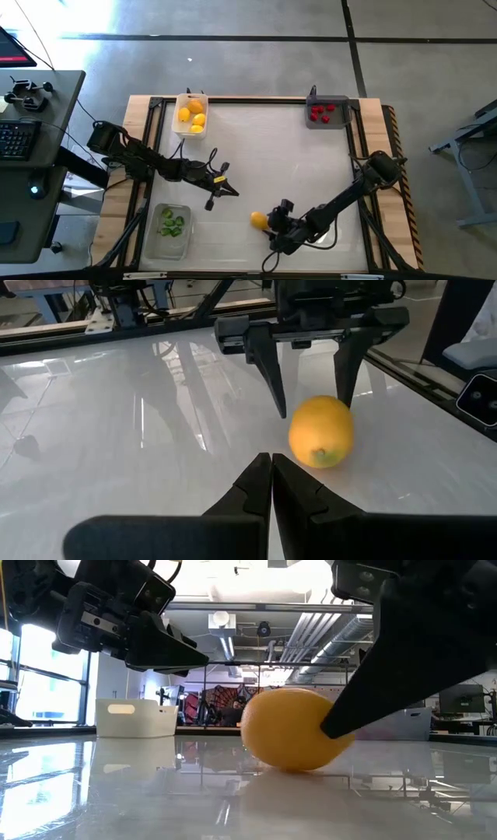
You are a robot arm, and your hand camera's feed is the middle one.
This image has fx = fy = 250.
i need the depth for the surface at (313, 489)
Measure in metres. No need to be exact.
About 0.07 metres.
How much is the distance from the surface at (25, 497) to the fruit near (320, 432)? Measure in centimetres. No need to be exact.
The distance is about 25 centimetres.
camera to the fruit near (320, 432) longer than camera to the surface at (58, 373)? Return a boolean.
false
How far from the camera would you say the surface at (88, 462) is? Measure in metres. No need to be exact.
0.24 metres.
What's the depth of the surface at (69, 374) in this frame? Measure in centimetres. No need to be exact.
The camera is 38 centimetres from the surface at (69, 374).
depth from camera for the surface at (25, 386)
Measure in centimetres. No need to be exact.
I'd estimate 36 centimetres.
